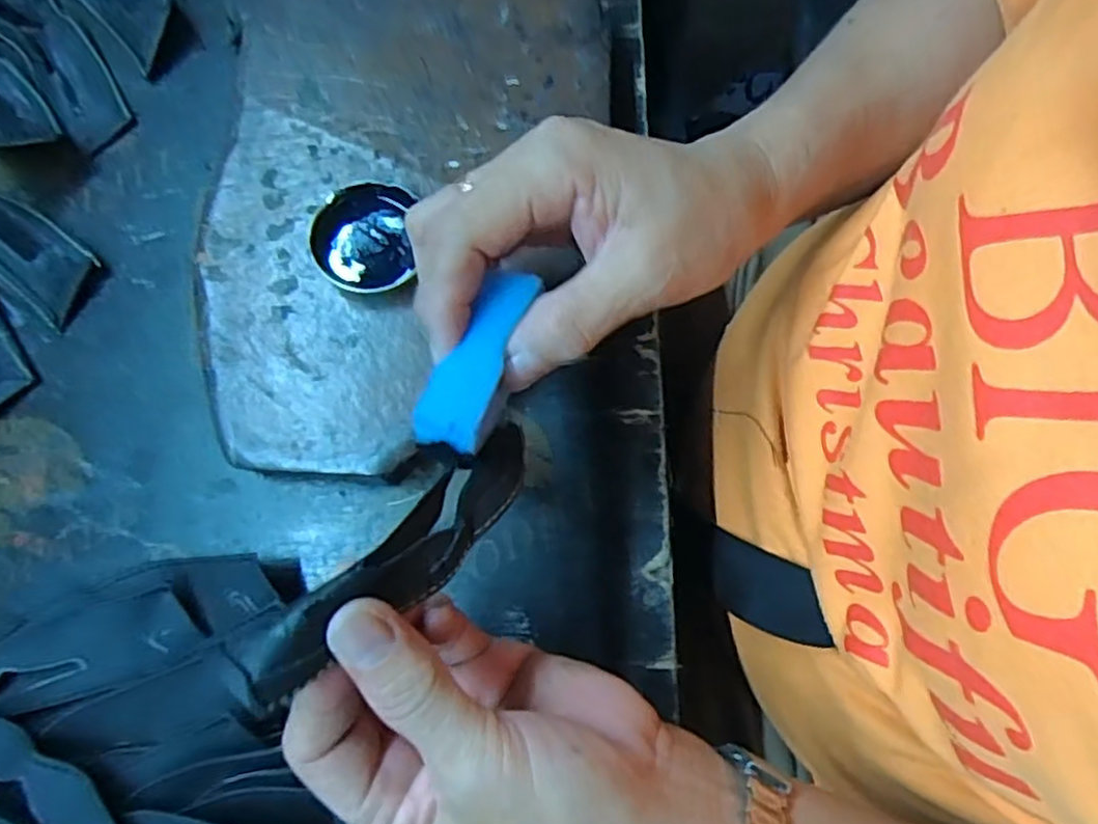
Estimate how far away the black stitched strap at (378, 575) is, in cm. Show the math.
Edges: (247, 695), (524, 454)
Real size: about 10.7 cm
Size in pixels = sqrt((524 - 247)^2 + (695 - 454)^2) = 367 px
Focal length: about 710 px
Depth = focal length * real size / size in pixels = 710 * 10.7 / 367 = 20.7 cm
